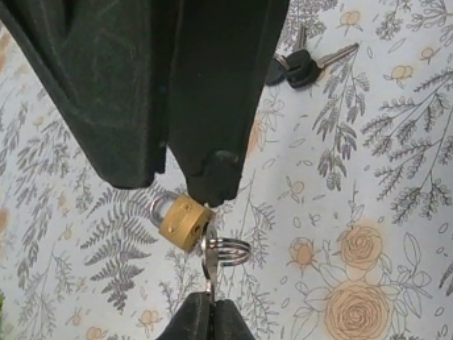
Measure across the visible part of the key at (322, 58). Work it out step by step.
Actual size ≈ 5.2 cm
Opposite edges: (286, 77), (353, 44)
Apparent size = √((353 − 286)² + (77 − 44)²) = 75 px
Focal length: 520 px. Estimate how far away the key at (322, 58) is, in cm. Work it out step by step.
Distance = focal length × actual size ÷ apparent size = 520 × 5.2 ÷ 75 = 36.1 cm
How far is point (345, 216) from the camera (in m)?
0.325
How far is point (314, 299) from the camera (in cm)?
32.0
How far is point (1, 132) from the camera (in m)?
0.621
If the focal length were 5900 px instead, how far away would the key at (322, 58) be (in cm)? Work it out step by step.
Distance = focal length × actual size ÷ apparent size = 5900 × 5.2 ÷ 75 = 409.1 cm
